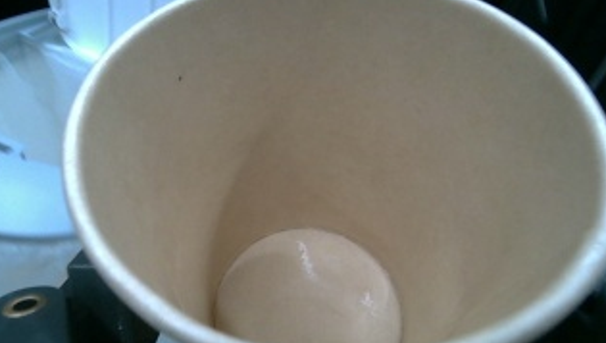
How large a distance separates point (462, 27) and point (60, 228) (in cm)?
15.2

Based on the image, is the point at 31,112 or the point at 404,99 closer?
the point at 404,99

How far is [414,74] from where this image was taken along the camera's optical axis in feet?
0.306

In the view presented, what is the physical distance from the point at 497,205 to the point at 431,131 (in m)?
0.022

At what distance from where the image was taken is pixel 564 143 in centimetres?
6.9

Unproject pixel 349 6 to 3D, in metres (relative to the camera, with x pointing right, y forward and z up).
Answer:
(0.010, 0.090, 0.035)

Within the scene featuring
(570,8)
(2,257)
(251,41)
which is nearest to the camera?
(251,41)

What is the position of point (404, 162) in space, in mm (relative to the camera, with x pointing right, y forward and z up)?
(26, 109, 2)

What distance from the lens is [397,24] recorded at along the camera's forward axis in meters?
0.089

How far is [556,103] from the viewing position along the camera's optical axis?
0.071 m

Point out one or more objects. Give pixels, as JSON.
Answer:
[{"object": "cup", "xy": [328, 201]}]

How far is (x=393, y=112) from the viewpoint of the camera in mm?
101

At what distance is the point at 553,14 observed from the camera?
65.61 inches

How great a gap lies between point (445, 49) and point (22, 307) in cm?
8.9

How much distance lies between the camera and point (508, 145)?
8.2 cm

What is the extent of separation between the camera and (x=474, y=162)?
91mm

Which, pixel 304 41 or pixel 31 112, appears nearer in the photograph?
pixel 304 41

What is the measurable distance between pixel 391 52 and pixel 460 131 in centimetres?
2.3
